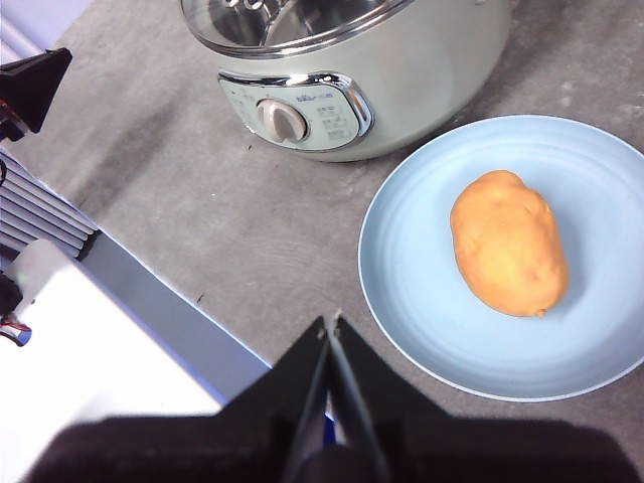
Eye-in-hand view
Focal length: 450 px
Q: Point (213, 260) — depth?
A: 0.410 meters.
Q: Depth ordering question: point (81, 324) in front of point (144, 151) relative to the camera?
A: Yes.
Q: Depth comparison between point (48, 186) and point (227, 84): which is farther?
A: Point (48, 186).
Q: Need to know if point (588, 375) is further from the camera than point (162, 156).
A: No.
